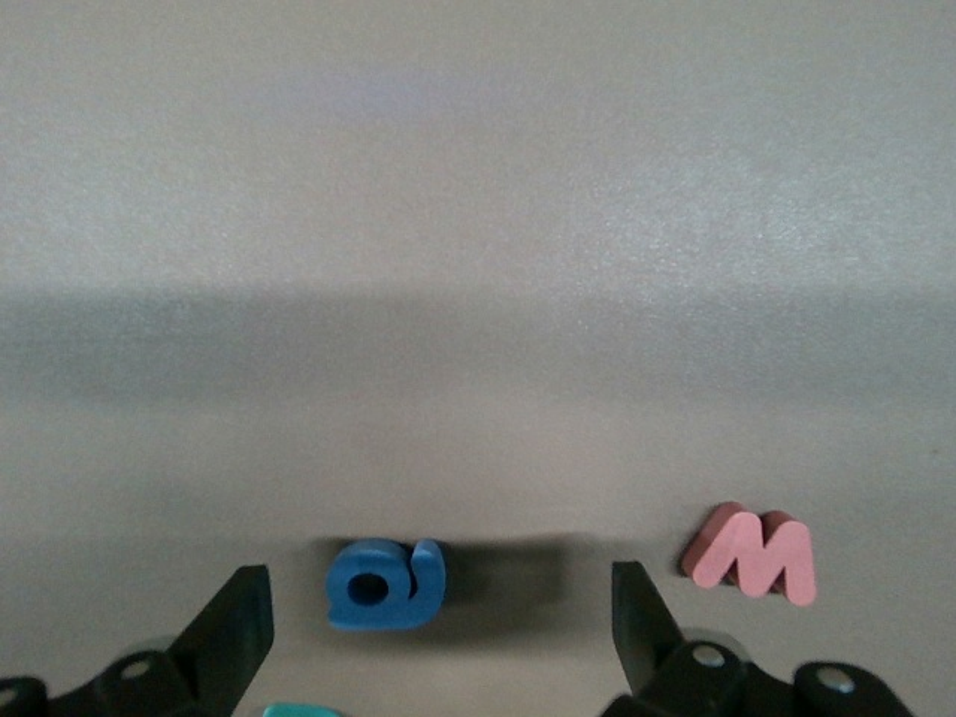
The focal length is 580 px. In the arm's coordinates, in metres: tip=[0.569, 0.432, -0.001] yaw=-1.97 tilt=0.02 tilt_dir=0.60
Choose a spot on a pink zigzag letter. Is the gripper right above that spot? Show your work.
Pink zigzag letter: pixel (778, 563)
Going straight down, the gripper lands at: (443, 571)
Gap right in the picture ~ 0.093 m
Gap up in the picture ~ 0.002 m
Picture right, in the arm's axes = (cos(yaw), sin(yaw)) = (cos(-1.97), sin(-1.97)) = (-0.389, -0.921)
Picture up, in the arm's axes = (-sin(yaw), cos(yaw)) = (0.921, -0.389)
Move = gap right * picture right + gap up * picture up = 0.093 * (-0.389, -0.921) + 0.002 * (0.921, -0.389) = (-0.034, -0.086) m
Target = tip + move = (0.569, 0.432) + (-0.034, -0.086) = (0.535, 0.346) m
Distance to move = sqrt((-0.034)**2 + (-0.086)**2) = 0.092 m
Lined up (within 0.02 m)? 0.092 >= 0.02, so no
